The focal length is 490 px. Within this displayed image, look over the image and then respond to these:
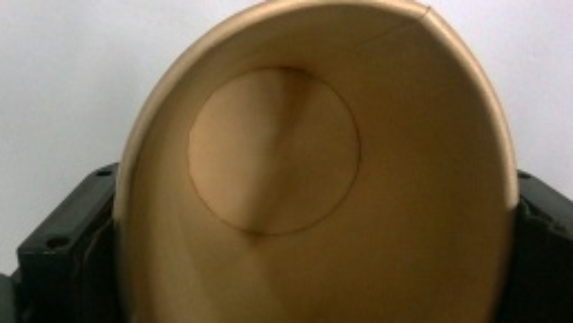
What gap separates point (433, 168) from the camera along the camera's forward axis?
0.10 meters

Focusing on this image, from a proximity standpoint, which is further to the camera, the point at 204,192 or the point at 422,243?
the point at 204,192

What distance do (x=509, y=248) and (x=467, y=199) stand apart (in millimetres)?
12

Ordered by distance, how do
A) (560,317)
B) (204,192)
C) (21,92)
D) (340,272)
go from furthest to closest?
(21,92) > (204,192) > (340,272) > (560,317)

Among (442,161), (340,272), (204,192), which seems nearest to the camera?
(442,161)

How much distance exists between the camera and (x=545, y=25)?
0.733 ft

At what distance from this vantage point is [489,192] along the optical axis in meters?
0.08

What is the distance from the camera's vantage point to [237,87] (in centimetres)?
13.5

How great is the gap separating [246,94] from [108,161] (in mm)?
112

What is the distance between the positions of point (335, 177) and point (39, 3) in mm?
150

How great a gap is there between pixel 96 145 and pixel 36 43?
0.05 meters

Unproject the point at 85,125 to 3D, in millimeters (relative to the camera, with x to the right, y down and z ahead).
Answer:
(-91, -16, 216)

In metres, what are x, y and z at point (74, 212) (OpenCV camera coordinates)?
(-0.034, 0.008, 0.076)

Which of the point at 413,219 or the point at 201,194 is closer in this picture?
the point at 413,219

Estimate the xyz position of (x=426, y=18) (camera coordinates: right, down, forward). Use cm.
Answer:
(2.1, -2.1, 7.4)

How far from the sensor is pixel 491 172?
3.17 inches

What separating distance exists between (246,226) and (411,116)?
0.243 ft

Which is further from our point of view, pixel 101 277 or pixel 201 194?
pixel 201 194

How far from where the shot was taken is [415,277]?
0.318 ft

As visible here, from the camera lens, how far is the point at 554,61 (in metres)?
0.23

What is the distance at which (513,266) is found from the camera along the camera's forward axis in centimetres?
8.0

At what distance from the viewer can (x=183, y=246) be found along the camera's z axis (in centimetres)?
11.0
